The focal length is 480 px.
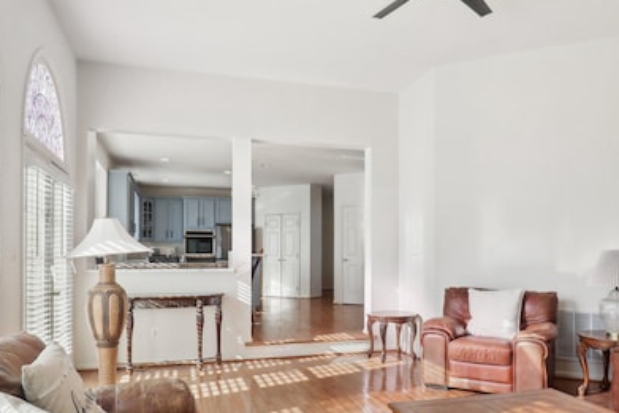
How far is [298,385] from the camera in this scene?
13.7 ft

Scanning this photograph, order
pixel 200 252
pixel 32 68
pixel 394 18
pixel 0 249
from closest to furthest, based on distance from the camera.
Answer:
pixel 0 249, pixel 32 68, pixel 394 18, pixel 200 252

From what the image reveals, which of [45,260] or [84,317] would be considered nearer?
[45,260]

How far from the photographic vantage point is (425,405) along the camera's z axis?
7.40ft

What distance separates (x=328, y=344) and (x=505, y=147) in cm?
289

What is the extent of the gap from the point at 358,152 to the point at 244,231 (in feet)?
8.85

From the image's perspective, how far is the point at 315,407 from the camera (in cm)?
357

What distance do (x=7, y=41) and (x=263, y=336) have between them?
404 cm

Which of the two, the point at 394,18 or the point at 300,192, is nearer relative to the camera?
the point at 394,18

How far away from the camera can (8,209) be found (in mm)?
2897

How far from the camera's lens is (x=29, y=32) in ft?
11.4

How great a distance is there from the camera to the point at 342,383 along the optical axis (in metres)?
4.21

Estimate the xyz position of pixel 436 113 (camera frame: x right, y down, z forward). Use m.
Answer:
(1.34, -0.97, 5.11)

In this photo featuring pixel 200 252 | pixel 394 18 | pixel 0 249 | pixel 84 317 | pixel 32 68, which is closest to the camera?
pixel 0 249

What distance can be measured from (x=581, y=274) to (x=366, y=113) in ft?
9.78

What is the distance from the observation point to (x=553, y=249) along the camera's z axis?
178 inches

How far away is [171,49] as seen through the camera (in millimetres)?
4863

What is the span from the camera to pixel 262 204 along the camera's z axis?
37.6ft

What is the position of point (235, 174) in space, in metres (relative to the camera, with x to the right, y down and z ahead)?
(-0.82, -0.33, 5.47)

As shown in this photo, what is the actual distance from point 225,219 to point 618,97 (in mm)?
7526

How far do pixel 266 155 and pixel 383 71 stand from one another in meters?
2.94

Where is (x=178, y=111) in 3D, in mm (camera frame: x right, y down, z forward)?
(-1384, -986, 5325)

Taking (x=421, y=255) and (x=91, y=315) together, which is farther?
(x=421, y=255)
